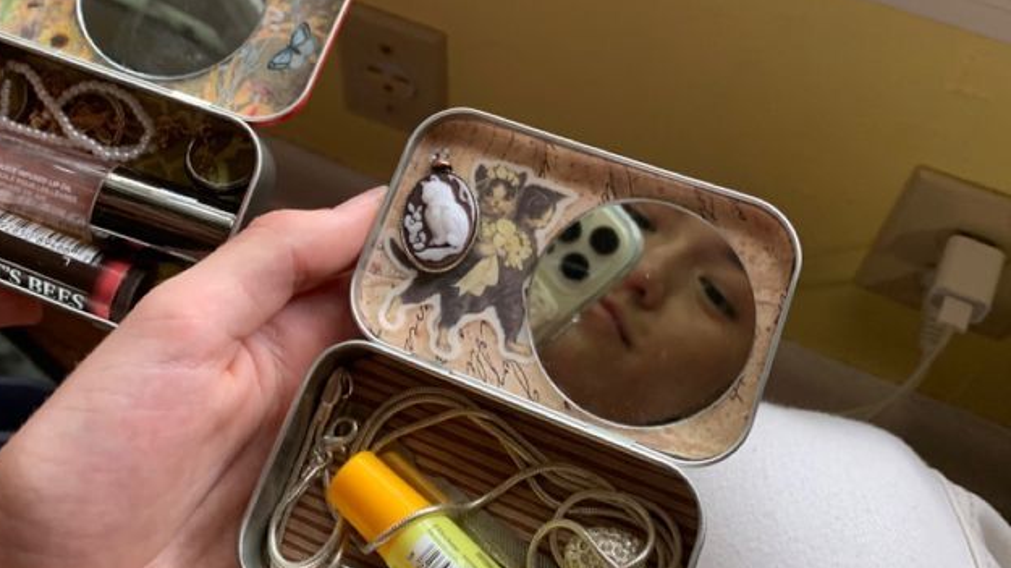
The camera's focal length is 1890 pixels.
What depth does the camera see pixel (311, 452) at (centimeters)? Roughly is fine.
Around 43 centimeters
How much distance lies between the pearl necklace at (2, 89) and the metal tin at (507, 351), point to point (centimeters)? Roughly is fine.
Around 14 centimeters
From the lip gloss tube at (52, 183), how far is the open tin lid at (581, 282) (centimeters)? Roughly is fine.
Around 13 centimeters
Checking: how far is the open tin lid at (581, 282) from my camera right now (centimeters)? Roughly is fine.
Around 43 centimeters
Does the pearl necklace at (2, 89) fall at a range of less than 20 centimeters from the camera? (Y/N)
N
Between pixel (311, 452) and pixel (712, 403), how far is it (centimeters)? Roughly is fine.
Around 9 centimeters
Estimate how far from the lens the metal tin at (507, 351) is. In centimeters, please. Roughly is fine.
Around 43 centimeters
